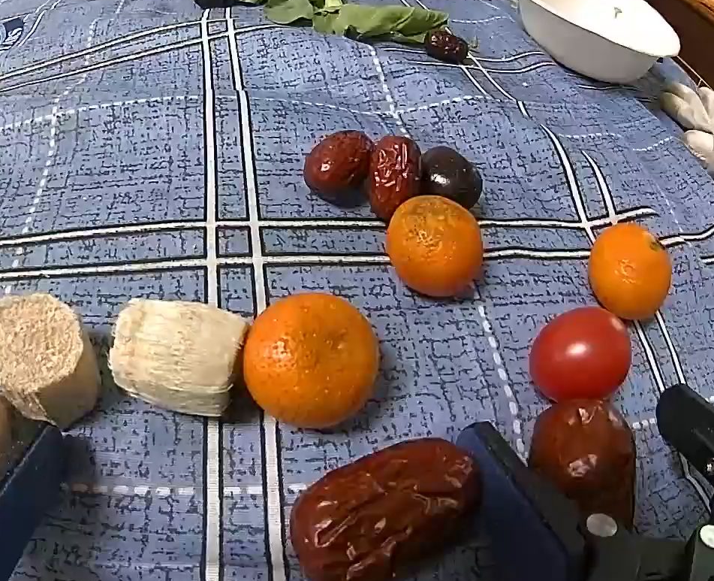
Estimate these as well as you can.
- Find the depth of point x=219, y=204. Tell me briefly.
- Maybe 6.1 inches.
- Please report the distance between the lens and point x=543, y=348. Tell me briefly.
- About 4.8 inches.
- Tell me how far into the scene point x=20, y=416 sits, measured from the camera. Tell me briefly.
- Close to 3.7 inches.
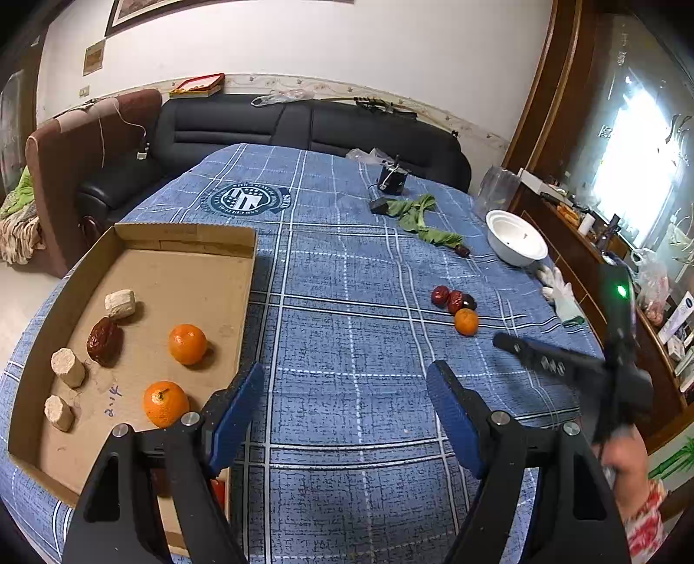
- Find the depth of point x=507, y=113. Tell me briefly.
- Maybe 45.8 inches.
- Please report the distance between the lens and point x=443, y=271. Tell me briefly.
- About 14.5 inches.
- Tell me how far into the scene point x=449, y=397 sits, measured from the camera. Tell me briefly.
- Close to 3.5 inches.
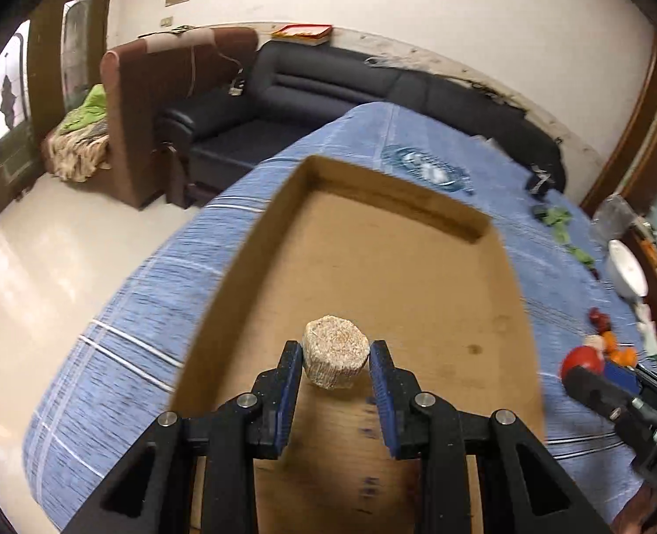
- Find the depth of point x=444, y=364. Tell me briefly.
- Maybe 6.5 inches.
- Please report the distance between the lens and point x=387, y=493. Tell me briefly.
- About 4.1 inches.
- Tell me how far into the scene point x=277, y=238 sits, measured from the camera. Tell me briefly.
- Close to 8.1 inches.
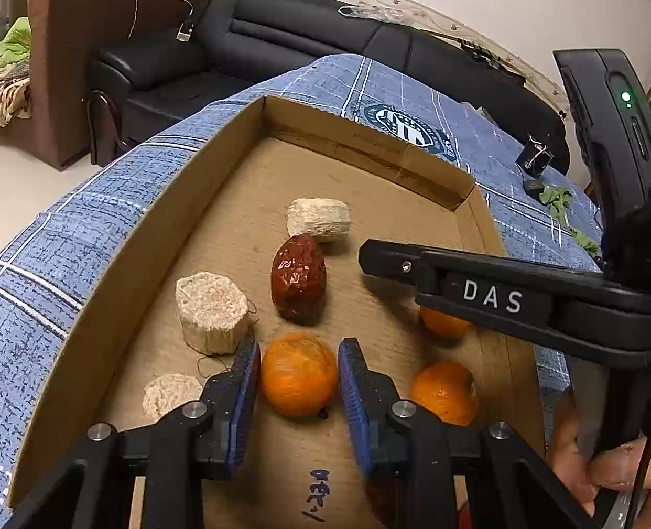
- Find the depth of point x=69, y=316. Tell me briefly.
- Maybe 4.3 inches.
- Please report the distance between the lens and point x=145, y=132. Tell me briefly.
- About 38.0 inches.
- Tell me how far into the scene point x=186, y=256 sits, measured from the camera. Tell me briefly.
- Close to 6.2 inches.
